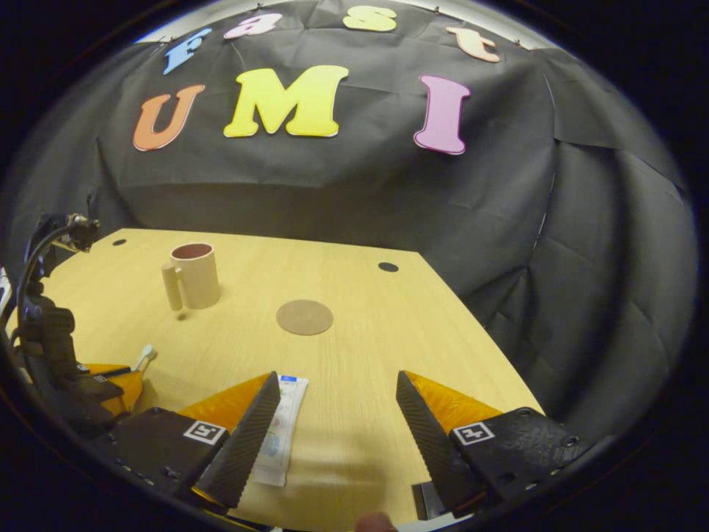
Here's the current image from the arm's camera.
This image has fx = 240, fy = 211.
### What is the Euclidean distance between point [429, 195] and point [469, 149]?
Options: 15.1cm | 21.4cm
21.4cm

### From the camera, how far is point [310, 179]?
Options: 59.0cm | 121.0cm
59.0cm

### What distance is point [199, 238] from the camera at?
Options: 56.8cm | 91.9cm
56.8cm

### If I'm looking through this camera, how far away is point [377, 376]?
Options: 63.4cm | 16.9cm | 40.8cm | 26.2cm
26.2cm

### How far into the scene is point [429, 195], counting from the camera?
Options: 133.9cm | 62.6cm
62.6cm

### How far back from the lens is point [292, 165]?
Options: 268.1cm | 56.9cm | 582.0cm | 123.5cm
56.9cm

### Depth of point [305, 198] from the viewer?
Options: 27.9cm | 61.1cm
61.1cm

